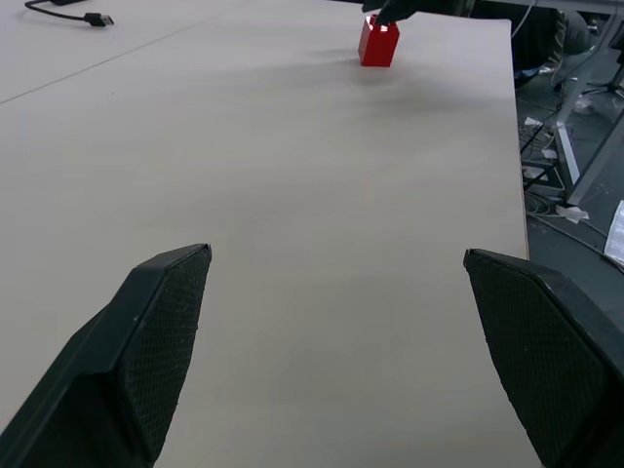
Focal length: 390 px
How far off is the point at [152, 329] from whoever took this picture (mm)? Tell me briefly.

The point at [152, 329] is at a depth of 66 millimeters.

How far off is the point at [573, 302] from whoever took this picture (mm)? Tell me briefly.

The point at [573, 302] is at a depth of 66 millimeters.

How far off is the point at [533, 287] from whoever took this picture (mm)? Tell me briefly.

The point at [533, 287] is at a depth of 72 millimeters.

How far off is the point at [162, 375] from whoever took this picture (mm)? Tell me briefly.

The point at [162, 375] is at a depth of 70 millimeters.

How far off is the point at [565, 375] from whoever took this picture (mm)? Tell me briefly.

The point at [565, 375] is at a depth of 64 millimeters.

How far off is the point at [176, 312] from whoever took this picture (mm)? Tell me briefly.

The point at [176, 312] is at a depth of 77 millimeters.

